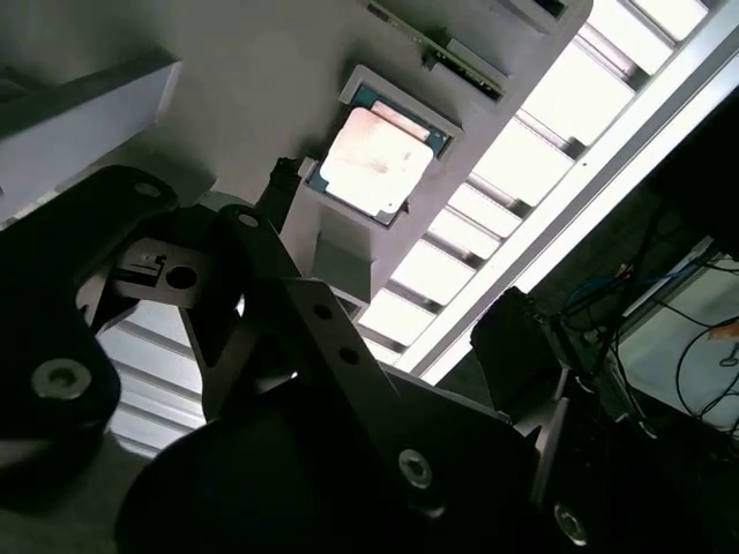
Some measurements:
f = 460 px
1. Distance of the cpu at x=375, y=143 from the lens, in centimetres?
21
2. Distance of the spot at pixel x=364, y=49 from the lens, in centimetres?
20
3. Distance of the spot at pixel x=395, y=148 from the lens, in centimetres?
21
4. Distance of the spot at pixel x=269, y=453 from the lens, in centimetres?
6
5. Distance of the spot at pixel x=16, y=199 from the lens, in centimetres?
12
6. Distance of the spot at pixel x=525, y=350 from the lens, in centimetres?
13
